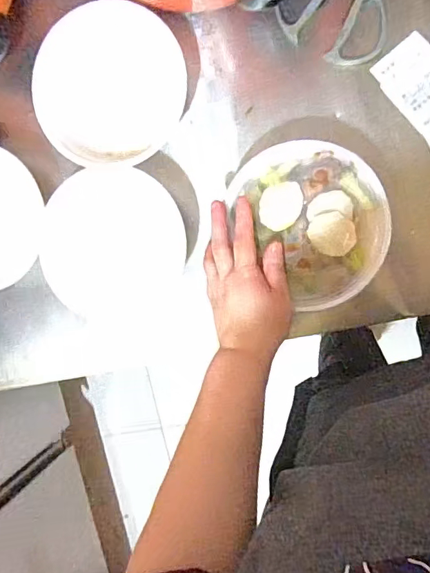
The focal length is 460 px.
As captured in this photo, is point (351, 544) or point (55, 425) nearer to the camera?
point (351, 544)

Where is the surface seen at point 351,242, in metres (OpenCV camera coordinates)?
(0.129, -0.042, 0.433)

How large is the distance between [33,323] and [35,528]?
0.708m

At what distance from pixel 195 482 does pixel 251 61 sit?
411mm

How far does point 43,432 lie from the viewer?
1.164m

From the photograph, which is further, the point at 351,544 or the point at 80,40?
the point at 80,40

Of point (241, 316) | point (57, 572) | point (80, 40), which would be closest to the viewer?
point (241, 316)

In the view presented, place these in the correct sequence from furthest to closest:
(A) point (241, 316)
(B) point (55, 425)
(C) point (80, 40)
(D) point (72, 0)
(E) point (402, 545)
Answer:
(B) point (55, 425), (D) point (72, 0), (C) point (80, 40), (A) point (241, 316), (E) point (402, 545)

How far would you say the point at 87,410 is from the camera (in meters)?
1.355

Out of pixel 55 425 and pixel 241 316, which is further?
pixel 55 425

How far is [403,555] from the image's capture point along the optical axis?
8.07 inches

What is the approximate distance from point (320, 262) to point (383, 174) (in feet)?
0.377

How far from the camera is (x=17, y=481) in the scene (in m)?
1.047

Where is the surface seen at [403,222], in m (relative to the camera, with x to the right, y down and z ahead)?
(0.194, -0.066, 0.468)

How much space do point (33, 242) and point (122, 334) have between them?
0.172 metres

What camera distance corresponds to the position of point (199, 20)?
476 mm

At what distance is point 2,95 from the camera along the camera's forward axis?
1.788 feet

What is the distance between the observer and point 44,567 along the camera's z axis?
1.046 m

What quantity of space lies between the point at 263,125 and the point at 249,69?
0.059 m

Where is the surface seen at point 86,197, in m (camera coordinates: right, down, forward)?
(-0.135, -0.094, 0.494)

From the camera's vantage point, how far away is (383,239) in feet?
1.418

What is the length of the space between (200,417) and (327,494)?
15.5 centimetres

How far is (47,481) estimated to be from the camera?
3.722 ft
